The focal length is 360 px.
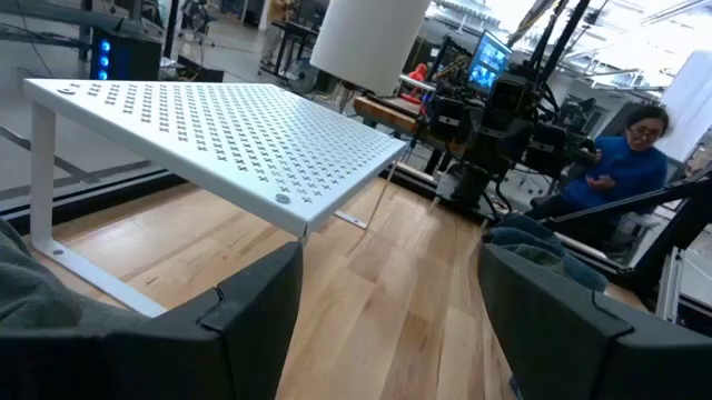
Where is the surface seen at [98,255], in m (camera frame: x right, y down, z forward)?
(-0.232, 0.046, 0.318)

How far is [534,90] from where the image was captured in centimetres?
56.3

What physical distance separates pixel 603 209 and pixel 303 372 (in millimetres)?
698

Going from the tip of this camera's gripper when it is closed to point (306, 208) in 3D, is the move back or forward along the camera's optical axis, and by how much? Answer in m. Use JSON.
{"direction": "forward", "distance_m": 0.110}

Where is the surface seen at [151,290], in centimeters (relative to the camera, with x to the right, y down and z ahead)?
(-17.7, 7.4, 30.6)

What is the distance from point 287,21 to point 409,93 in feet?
7.19

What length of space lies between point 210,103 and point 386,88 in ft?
1.19

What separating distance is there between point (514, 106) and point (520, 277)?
0.53 meters

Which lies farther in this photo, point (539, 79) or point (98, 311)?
point (539, 79)

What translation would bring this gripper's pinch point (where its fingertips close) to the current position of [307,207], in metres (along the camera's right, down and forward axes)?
(-0.041, -0.017, 0.112)

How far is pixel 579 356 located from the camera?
0.07 m

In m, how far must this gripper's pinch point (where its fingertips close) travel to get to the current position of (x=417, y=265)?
0.41

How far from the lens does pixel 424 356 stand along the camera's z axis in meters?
0.35

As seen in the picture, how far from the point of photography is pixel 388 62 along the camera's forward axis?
607mm

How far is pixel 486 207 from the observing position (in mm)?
778

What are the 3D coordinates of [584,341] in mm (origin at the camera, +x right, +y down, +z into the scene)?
(40, 25, 63)

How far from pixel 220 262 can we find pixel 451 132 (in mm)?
399

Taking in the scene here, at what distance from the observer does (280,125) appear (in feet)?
1.19

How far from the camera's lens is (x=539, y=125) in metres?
0.53

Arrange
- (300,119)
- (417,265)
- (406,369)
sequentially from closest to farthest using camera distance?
(406,369) < (300,119) < (417,265)

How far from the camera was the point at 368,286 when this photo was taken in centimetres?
42.2

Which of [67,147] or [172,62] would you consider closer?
[67,147]

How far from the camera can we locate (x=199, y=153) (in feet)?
0.77

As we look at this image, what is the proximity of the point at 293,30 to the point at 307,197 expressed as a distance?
4.35 metres

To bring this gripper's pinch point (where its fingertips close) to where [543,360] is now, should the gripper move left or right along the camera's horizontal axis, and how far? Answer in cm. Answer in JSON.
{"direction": "right", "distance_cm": 2.9}

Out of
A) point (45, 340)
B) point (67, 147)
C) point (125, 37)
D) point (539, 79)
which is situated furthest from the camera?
point (125, 37)
